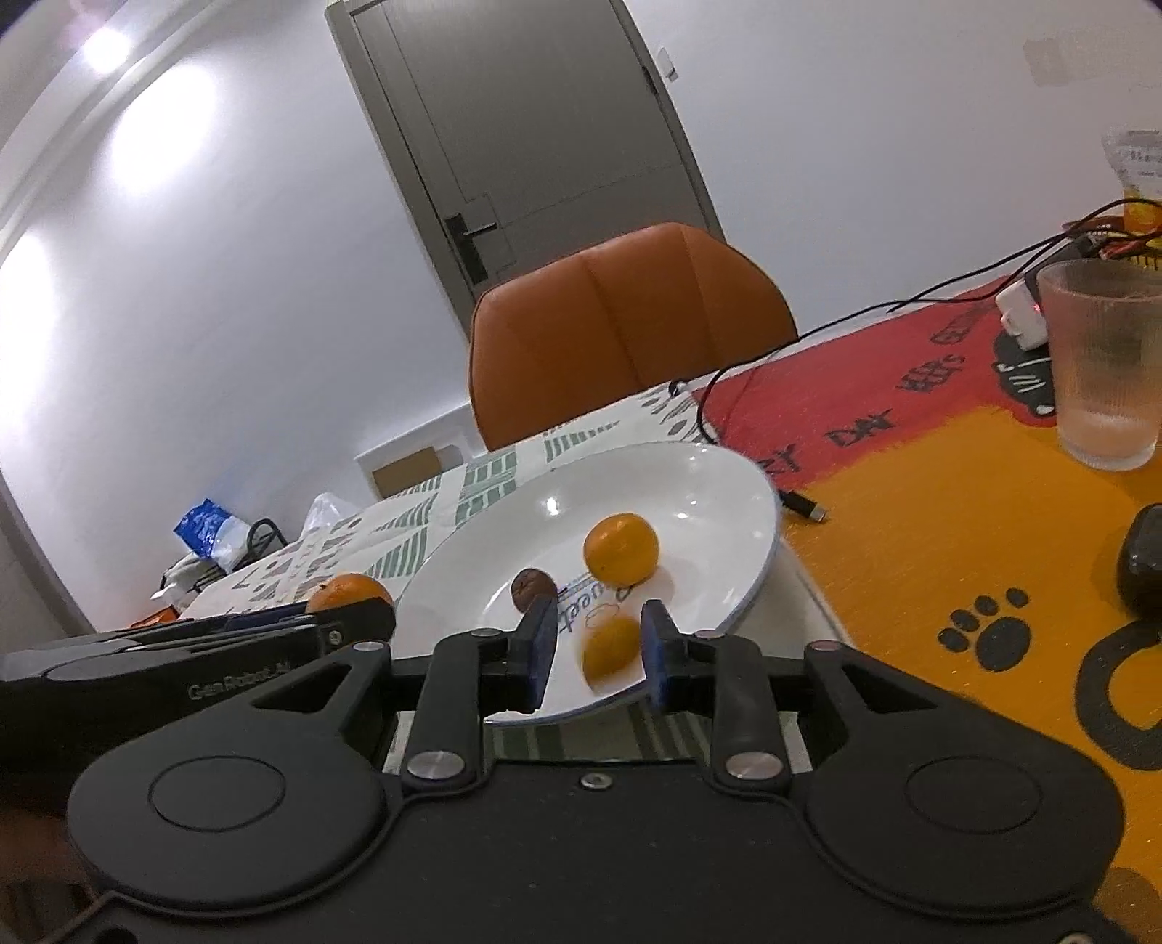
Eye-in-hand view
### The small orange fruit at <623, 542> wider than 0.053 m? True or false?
False

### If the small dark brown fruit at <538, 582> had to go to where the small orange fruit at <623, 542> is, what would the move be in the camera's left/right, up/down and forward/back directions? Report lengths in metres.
Right by 0.043 m, up by 0.022 m and back by 0.013 m

